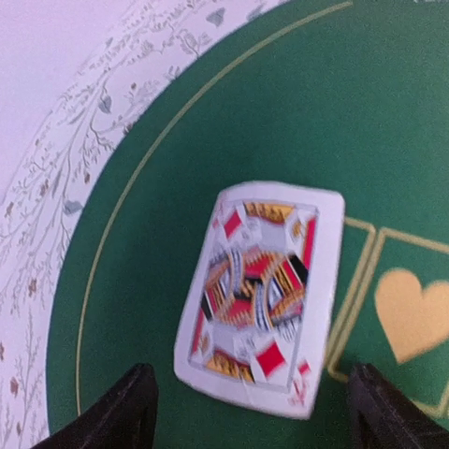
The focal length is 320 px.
1. how far forward must the claw go to be level with the face-up card at pixel 253,329
Reply in plain English.
Estimated 2.3 cm.
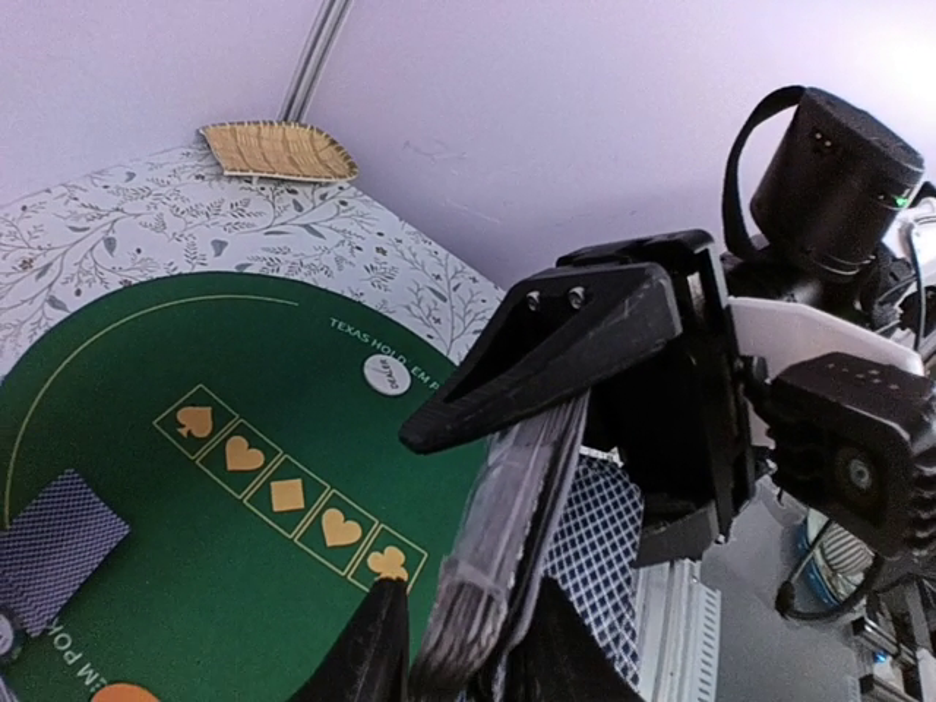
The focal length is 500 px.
2. how far forward must the claw go to be level with the playing card at pixel 63,534
Reply in plain English.
Estimated 8.8 cm.
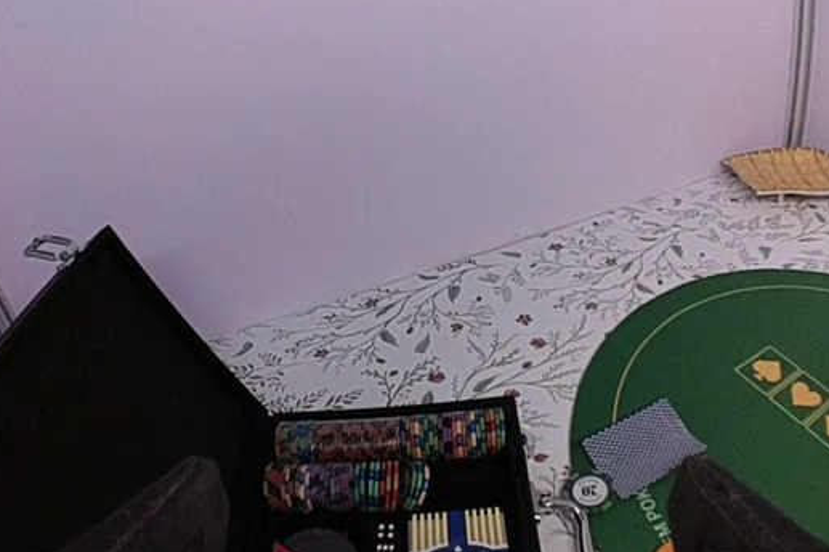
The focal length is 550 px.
3. how far forward must the claw go to be level with the black case at pixel 100,392
Reply in plain English.
Estimated 14.4 cm.
